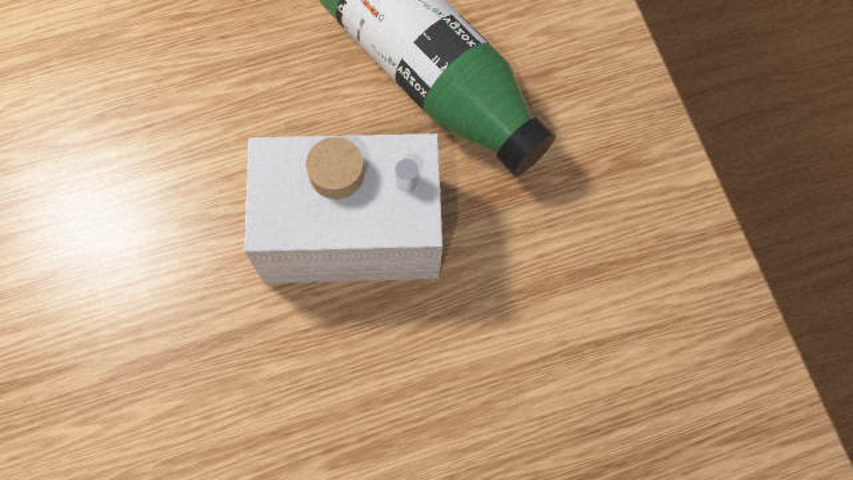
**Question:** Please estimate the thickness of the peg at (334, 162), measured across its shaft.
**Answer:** approx. 2.6 cm

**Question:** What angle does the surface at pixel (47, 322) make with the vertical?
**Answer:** approx. 90 degrees

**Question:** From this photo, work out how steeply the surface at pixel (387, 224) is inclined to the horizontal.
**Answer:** approx. 0 degrees

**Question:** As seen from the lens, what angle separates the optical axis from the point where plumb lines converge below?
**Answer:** approx. 19 degrees

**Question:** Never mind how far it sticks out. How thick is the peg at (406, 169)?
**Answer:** approx. 1.1 cm

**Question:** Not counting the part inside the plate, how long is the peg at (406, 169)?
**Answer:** approx. 1.4 cm

